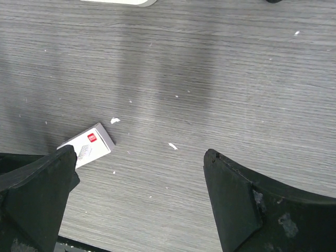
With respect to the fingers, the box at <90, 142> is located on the left.
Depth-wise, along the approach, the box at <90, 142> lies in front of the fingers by 5.2 centimetres.
